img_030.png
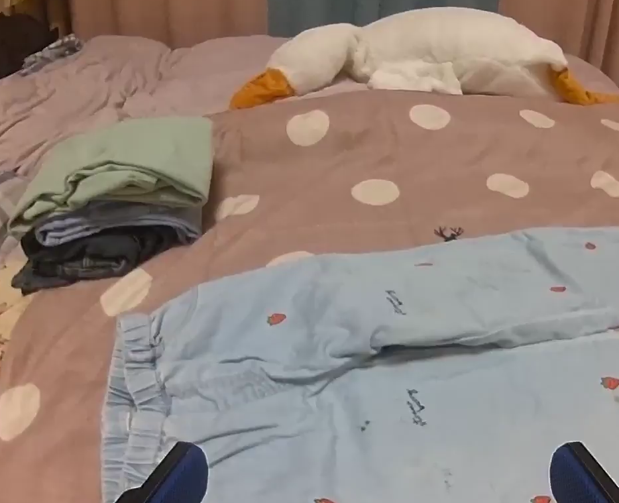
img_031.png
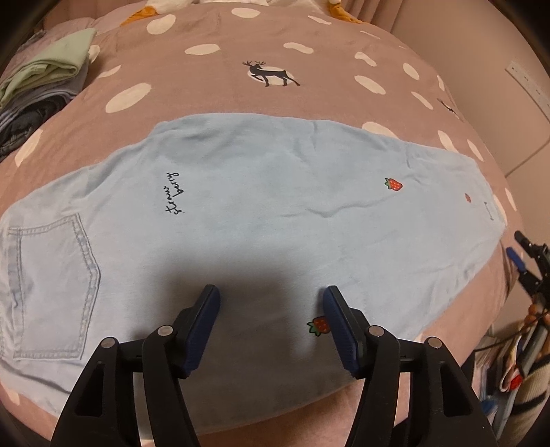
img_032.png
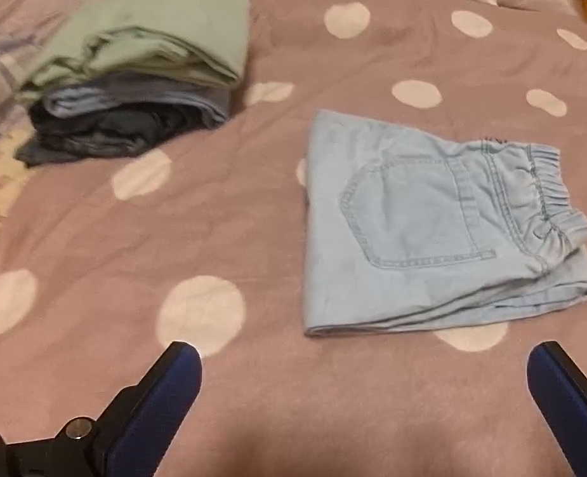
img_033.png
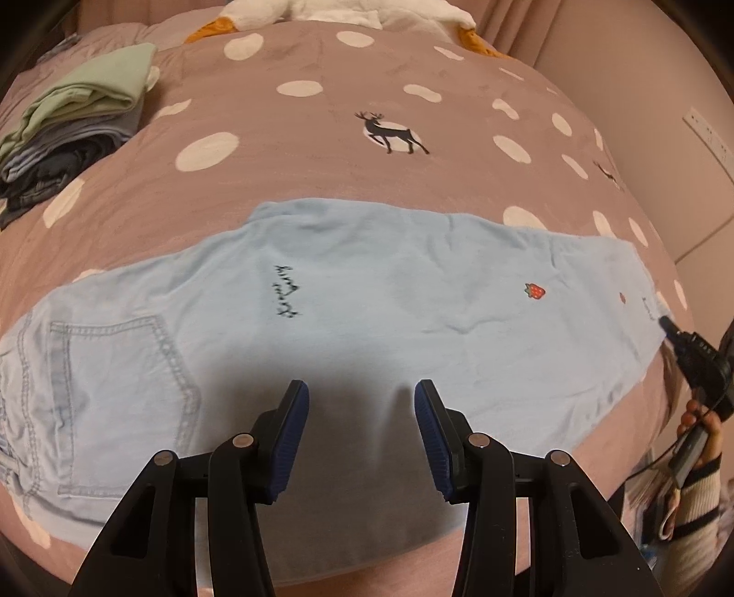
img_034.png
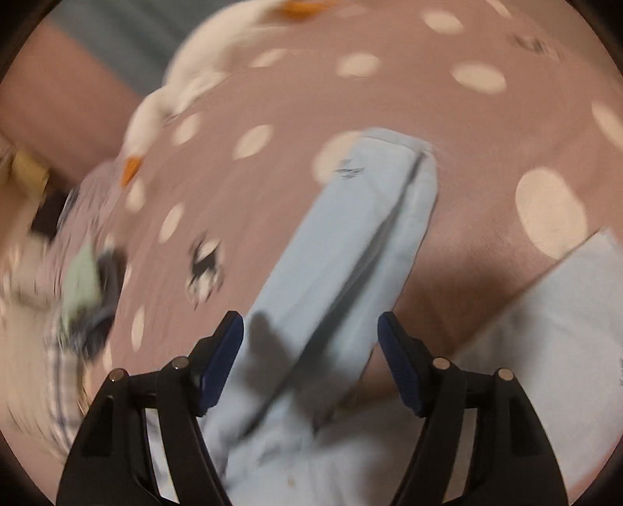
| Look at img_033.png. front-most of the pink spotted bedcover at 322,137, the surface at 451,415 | the surface at 451,415 |
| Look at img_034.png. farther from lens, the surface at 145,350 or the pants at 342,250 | the surface at 145,350 |
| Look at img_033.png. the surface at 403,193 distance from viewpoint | 9 inches |
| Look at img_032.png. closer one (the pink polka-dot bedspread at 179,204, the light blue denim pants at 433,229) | the light blue denim pants |
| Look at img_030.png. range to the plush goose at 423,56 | 30 inches |
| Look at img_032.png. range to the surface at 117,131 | 15 inches |
